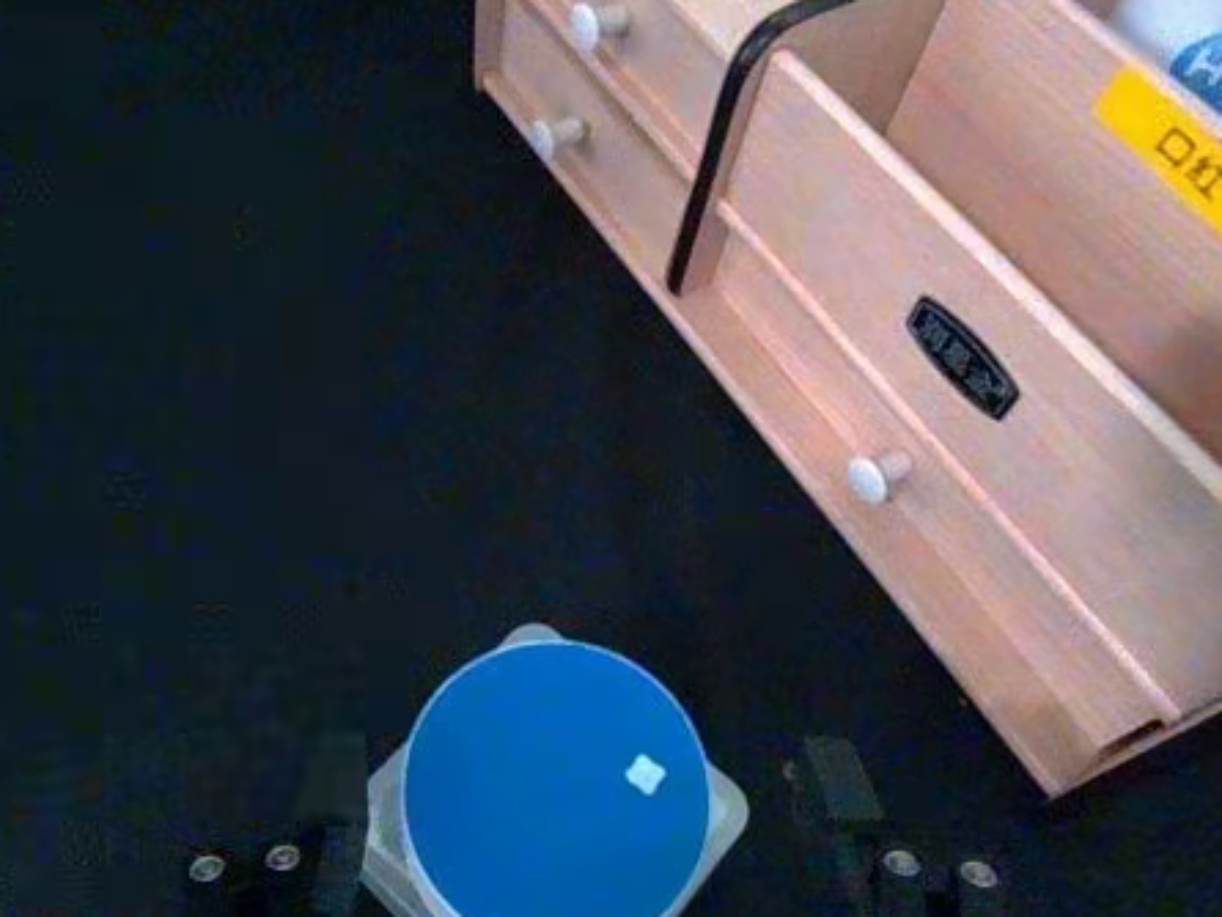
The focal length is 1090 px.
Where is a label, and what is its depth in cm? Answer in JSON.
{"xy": [1195, 166], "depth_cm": 22.5}
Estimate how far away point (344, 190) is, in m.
0.330
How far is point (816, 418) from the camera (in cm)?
29.0
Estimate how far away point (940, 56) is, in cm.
27.2
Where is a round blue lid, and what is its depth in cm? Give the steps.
Location: (556, 761)
Opposite edges: (405, 797), (707, 797)
Span in the image = 707 − 405 = 302 px
Real span ≈ 5.1 cm
Depth = focal length × real span ÷ span in the image = 1090 × 5.1 ÷ 302 = 18.4 cm
